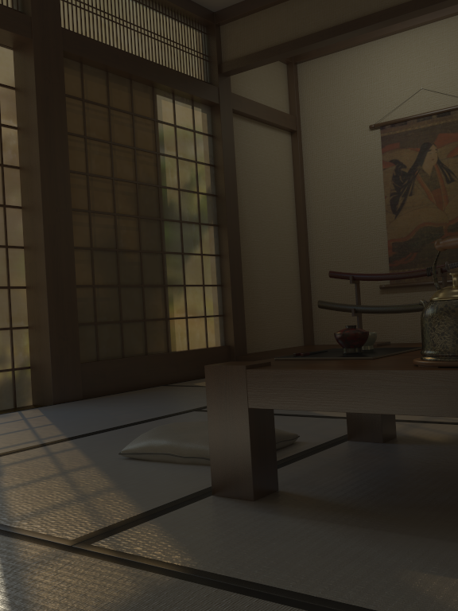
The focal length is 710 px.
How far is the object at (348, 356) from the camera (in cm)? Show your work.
Opposite edges: (285, 356), (410, 351)
Actual size: about 38.1 cm
Apparent size = sqrt((410 - 285)^2 + (356 - 351)^2) = 125 px
Distance = focal length * actual size / apparent size = 710 * 38.1 / 125 = 216.4 cm
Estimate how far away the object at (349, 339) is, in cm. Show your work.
Opposite edges: (334, 335), (368, 335)
Actual size: about 10.3 cm
Apparent size = 368 - 334 = 34 px
Distance = focal length * actual size / apparent size = 710 * 10.3 / 34 = 215.1 cm
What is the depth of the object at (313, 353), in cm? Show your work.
Opposite edges: (300, 355), (327, 352)
Actual size: about 8.5 cm
Apparent size = sqrt((327 - 300)^2 + (355 - 352)^2) = 27 px
Distance = focal length * actual size / apparent size = 710 * 8.5 / 27 = 223.5 cm
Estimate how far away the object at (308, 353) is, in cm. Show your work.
Opposite edges: (293, 355), (323, 352)
Actual size: about 9.4 cm
Apparent size = sqrt((323 - 293)^2 + (355 - 352)^2) = 30 px
Distance = focal length * actual size / apparent size = 710 * 9.4 / 30 = 222.5 cm
